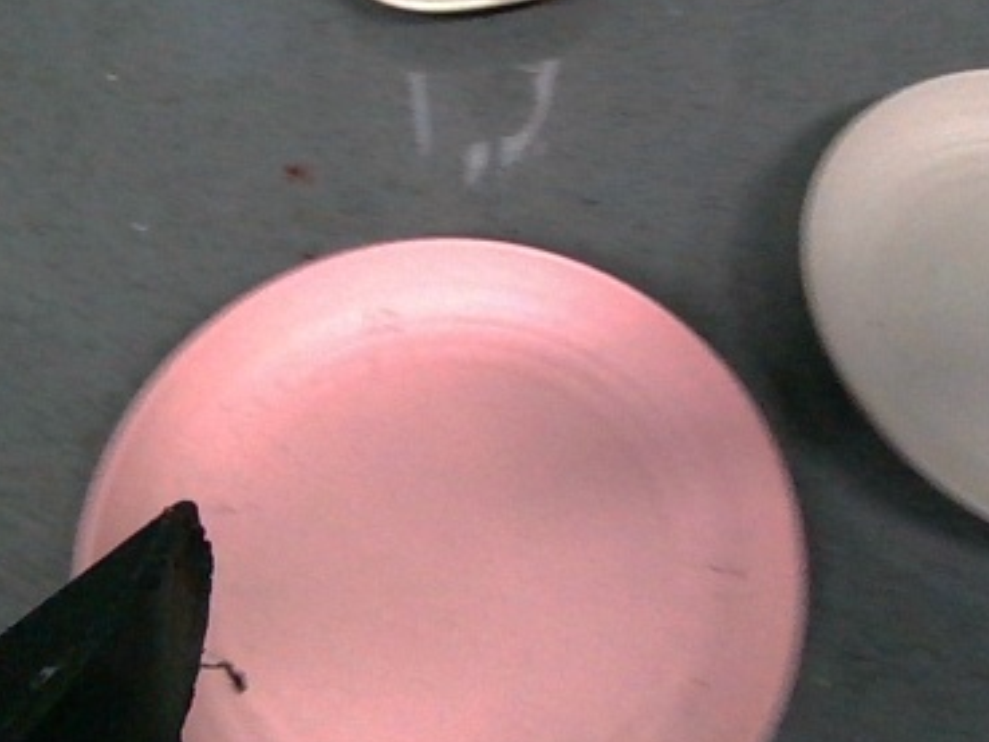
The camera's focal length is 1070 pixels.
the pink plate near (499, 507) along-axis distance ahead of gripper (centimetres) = 20.9
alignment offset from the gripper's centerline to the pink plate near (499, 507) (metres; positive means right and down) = -0.023, 0.170
